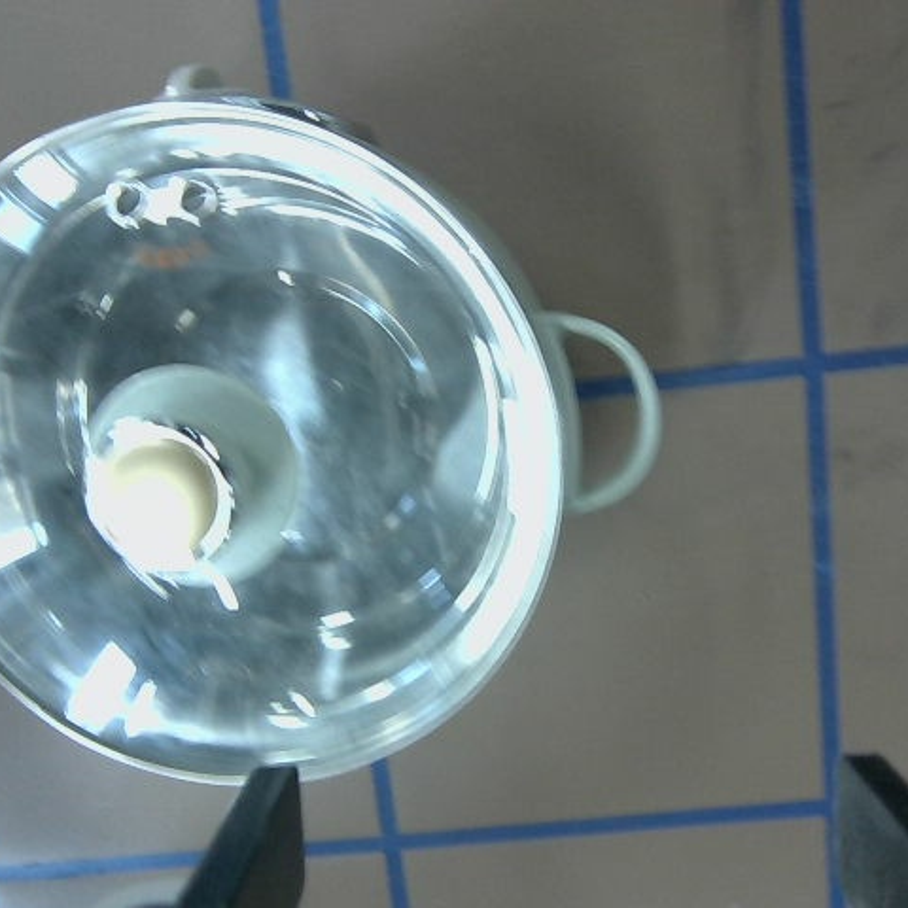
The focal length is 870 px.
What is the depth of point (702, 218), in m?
0.431
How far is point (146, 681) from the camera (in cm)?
34.9
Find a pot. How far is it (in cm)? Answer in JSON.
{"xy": [144, 509], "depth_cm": 27.7}
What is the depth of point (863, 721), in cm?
48.2
